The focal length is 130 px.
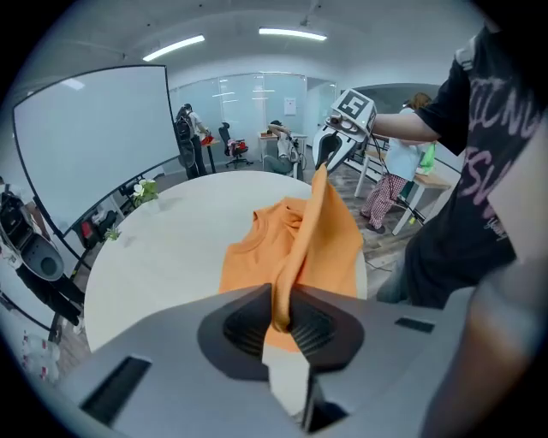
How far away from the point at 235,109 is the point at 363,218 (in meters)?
3.676

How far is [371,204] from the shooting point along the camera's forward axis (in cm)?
139.4

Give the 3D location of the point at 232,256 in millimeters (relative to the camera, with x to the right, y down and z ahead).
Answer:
(-95, 80, 281)

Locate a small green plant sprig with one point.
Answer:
[143,190]

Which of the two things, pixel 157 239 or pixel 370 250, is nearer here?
pixel 157 239

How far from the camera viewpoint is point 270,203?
47.0cm

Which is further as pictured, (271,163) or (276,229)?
(271,163)

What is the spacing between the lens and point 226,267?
264 millimetres

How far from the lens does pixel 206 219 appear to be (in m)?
0.408

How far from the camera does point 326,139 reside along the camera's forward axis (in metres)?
0.268

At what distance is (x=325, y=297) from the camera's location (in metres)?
0.076

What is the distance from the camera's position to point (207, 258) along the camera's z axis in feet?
0.955

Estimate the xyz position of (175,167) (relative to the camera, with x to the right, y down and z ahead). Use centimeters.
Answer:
(-292.8, -160.4, 310.2)

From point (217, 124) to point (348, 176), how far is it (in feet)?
11.273

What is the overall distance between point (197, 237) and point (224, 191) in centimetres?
28.3

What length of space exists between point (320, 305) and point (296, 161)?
223.9cm

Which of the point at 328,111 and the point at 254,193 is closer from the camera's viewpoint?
the point at 254,193

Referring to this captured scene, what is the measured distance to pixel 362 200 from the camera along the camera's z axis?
1.832 m
